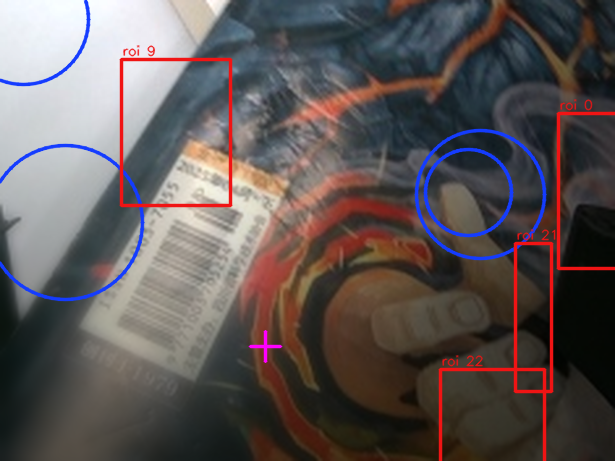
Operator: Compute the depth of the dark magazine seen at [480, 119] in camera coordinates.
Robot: 12.0 cm
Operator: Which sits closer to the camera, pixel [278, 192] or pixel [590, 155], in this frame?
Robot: Pixel [278, 192]
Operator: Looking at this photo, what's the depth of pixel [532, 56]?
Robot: 13.4 cm
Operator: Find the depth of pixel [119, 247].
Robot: 8.1 cm
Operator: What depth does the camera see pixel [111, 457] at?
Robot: 7.0 cm
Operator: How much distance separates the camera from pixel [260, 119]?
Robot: 10.7 cm
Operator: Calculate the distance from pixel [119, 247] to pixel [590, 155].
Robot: 9.7 cm
